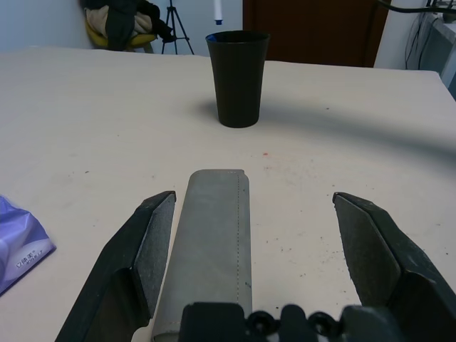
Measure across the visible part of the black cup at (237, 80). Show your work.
True size ≈ 13.2 cm
Edges: (237, 30), (237, 127)
Size in pixels = 127 − 30 = 97 px
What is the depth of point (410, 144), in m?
0.342
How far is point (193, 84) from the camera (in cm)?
55.4
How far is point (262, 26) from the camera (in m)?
1.853
